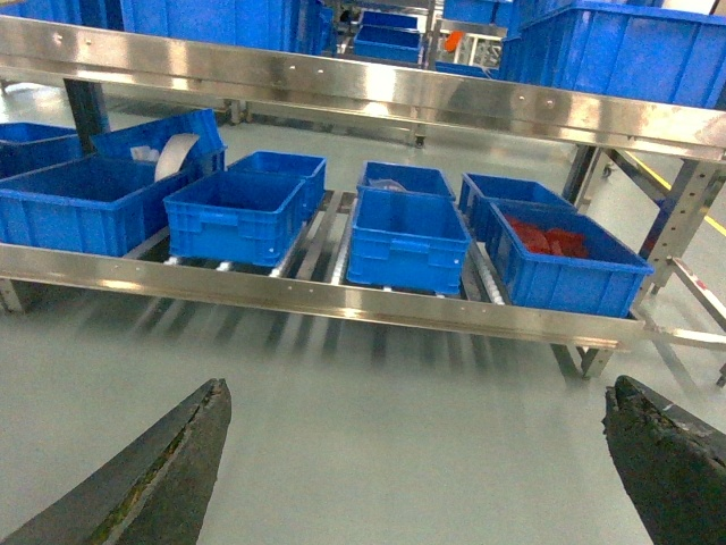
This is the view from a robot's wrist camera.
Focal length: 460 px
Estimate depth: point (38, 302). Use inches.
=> In camera coordinates, point (38, 302) has a depth of 63.3 inches.
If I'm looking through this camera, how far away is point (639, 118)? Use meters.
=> Relative to the camera, point (639, 118) sits at a depth of 0.918 meters.
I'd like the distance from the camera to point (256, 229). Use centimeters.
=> The depth of point (256, 229) is 125.6 centimeters.
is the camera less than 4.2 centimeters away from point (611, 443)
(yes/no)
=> No.
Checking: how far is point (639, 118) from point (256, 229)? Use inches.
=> The distance from point (639, 118) to point (256, 229) is 37.2 inches.
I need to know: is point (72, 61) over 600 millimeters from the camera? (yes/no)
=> Yes.
